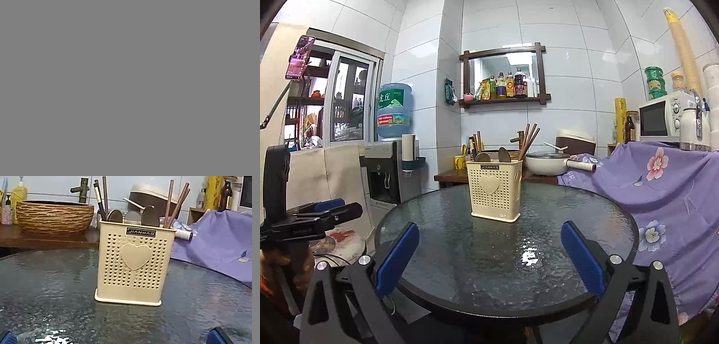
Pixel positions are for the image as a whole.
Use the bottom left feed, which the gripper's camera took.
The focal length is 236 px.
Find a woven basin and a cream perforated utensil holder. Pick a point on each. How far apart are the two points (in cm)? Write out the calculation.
Woven basin: at (54, 218), depth ~ 96.5 cm
Cream perforated utensil holder: at (132, 266), depth ~ 44.0 cm
Offset across the image ~ 34.6 cm
Depth offset = 96.5 - 44.0 = 52.5 cm
Straight-line distance = sqrt(offset across the image**2 + depth offset**2) = sqrt(34.6**2 + 52.5**2) = 62.9 cm
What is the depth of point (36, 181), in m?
1.29
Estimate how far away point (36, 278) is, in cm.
53.9
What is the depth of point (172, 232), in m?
0.42
